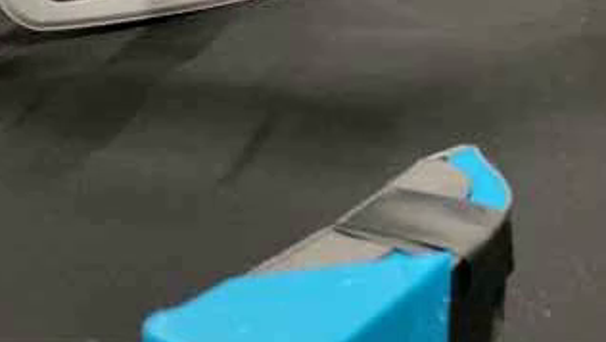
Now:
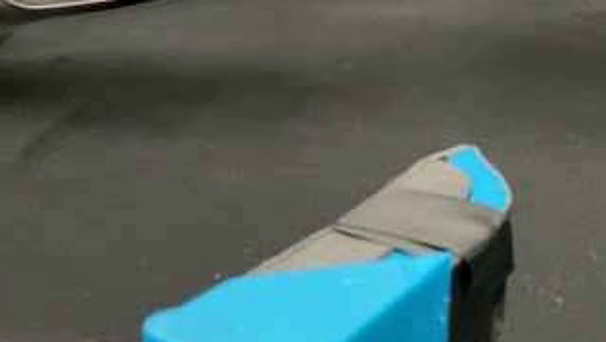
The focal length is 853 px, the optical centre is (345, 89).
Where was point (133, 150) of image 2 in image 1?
[139, 168]
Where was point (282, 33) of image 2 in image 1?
[284, 55]
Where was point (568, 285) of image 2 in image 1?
[557, 298]
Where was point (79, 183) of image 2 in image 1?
[88, 199]
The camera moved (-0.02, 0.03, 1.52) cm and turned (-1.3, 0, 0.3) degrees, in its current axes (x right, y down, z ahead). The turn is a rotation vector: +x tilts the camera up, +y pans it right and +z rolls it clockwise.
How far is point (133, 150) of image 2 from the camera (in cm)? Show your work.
Same point in image 1: (139, 168)
Lens distortion: small
Corrected for the turn = (139, 168) rotated by (1.3, 0, -0.3) degrees = (140, 150)
Shift in x = 140 - 133 = 7 px, too small to triangulate
Depth by eye: about 40.6 cm
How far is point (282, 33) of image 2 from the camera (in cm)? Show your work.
Same point in image 1: (284, 55)
Lens distortion: small
Corrected for the turn = (284, 55) rotated by (1.3, 0, -0.3) degrees = (284, 36)
Shift in y = 36 - 33 = 3 px, too small to triangulate
Depth by eye: about 52.1 cm
